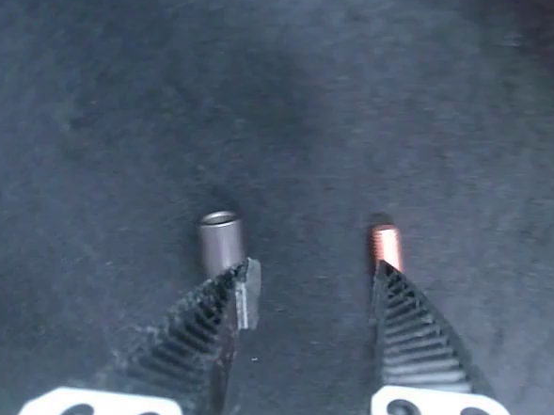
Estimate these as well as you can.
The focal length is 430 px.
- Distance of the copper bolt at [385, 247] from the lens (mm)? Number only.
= 174
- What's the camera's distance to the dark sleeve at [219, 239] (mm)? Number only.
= 179
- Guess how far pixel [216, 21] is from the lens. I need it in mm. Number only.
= 160
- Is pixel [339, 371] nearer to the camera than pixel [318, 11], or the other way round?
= pixel [318, 11]
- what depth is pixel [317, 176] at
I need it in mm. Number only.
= 173
